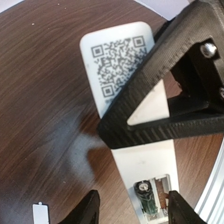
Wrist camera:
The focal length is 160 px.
Of the white remote control seen at [118, 60] and the batteries seen at [147, 199], the fingers are closer to the batteries.
